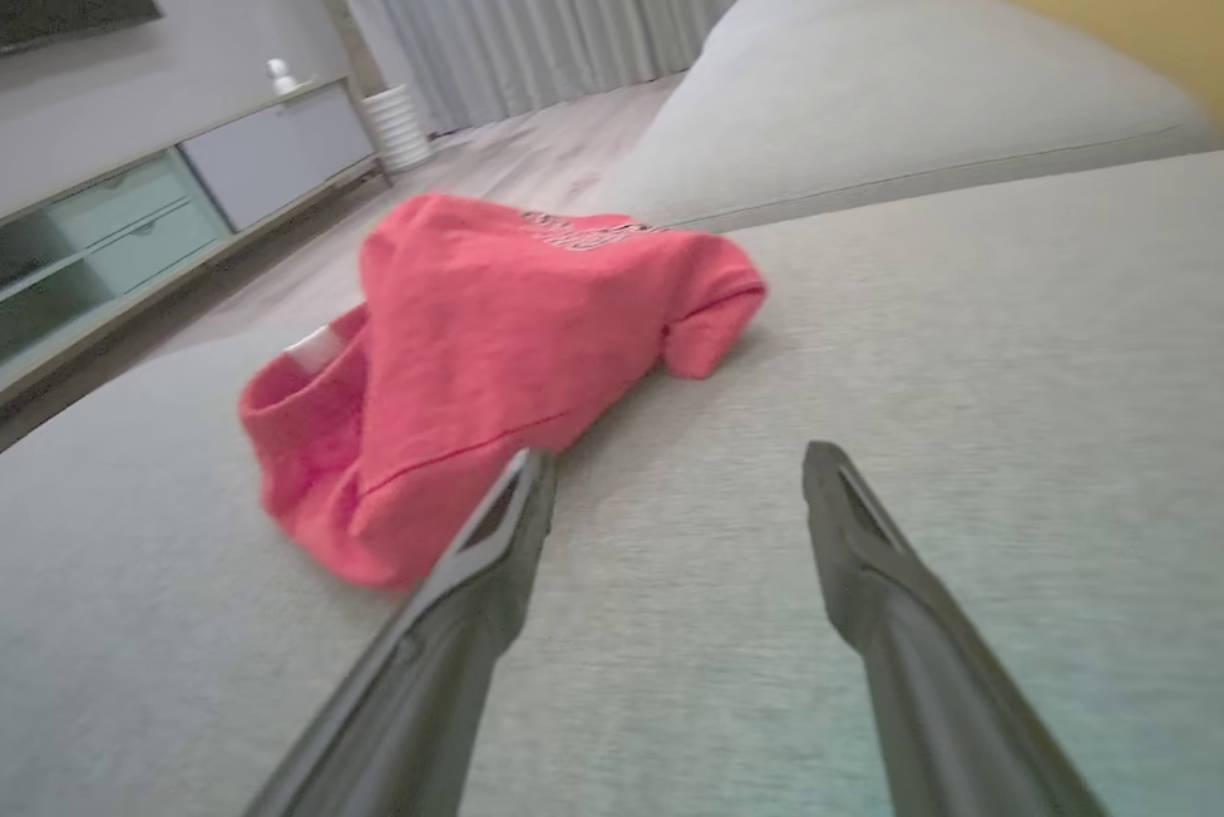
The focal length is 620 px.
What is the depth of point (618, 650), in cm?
16.1
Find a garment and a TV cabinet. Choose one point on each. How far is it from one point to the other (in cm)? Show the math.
Garment: at (483, 365), depth ≈ 19.6 cm
TV cabinet: at (92, 229), depth ≈ 169.1 cm
Gap across the image ≈ 166.3 cm
Depth gap = 169.1 − 19.6 = 149.5 cm
Total distance = √(gap across the image² + depth gap²) = √(166.3² + 149.5²) = 223.6 cm
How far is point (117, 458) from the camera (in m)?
0.353
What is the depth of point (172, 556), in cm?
25.0
